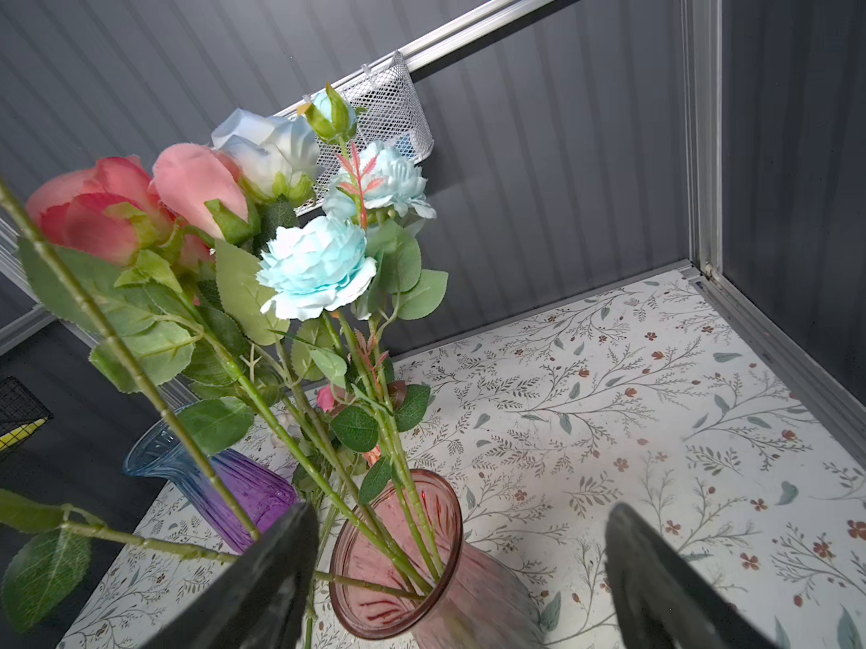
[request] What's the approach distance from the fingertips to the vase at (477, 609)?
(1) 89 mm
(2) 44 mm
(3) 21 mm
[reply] 1
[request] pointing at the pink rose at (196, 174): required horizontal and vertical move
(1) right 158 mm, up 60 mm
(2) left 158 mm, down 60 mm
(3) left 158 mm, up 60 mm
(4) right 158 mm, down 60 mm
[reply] 3
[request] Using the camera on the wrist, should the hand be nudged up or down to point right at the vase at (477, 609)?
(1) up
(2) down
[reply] 2
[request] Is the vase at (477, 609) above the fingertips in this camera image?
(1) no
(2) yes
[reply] 1
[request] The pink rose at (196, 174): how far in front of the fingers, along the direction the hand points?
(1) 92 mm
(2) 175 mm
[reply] 2
